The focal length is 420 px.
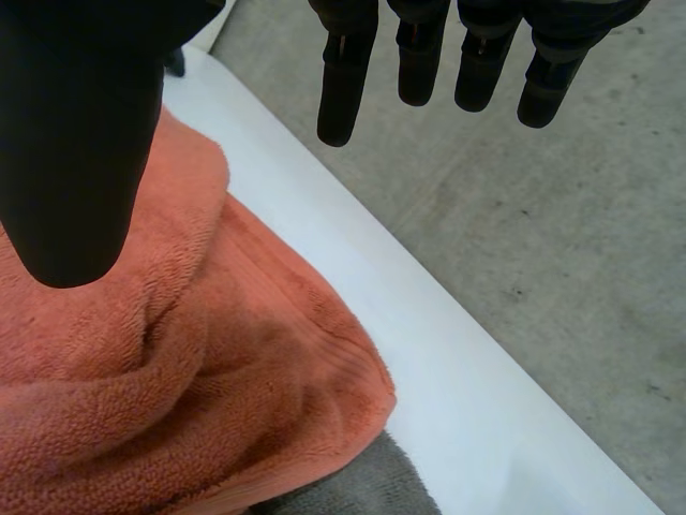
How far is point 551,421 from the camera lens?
53.4 centimetres

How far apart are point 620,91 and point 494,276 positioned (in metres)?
0.291

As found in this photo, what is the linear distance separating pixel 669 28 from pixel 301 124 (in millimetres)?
559

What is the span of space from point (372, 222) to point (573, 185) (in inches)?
11.51

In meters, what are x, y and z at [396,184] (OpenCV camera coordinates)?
(0.096, -0.118, 0.714)

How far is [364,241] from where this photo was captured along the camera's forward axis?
593 mm

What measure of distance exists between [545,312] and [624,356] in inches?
4.32

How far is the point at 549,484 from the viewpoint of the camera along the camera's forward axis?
40.0 centimetres

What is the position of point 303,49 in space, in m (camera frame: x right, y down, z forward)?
(-0.067, -0.385, 0.794)

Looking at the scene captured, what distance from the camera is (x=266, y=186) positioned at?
53.0 centimetres

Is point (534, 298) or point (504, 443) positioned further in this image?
point (534, 298)

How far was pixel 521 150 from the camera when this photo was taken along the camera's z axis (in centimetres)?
60.5

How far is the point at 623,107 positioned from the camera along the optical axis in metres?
0.535

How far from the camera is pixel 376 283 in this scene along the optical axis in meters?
0.506

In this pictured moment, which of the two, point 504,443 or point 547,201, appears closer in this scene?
point 504,443

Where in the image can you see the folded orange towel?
(213, 365)

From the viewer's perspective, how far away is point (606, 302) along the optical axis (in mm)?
564
